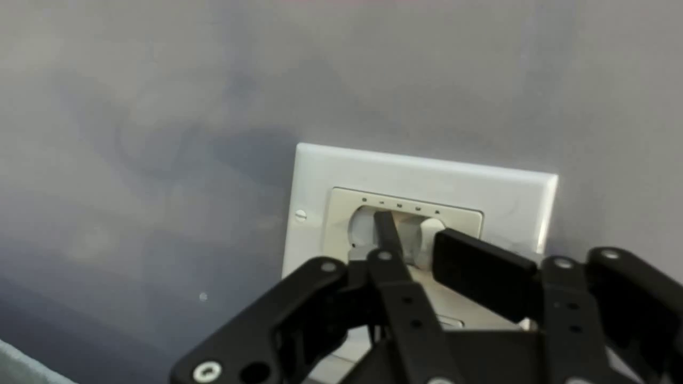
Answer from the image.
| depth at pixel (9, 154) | 28.0 cm |
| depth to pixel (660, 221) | 14.1 cm |
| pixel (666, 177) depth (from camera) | 13.9 cm |
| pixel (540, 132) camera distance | 15.3 cm |
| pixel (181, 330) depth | 23.8 cm |
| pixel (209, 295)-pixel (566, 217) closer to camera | Pixel (566, 217) |
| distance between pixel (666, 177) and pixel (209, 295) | 22.1 cm |
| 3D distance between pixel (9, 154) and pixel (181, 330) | 18.4 cm |
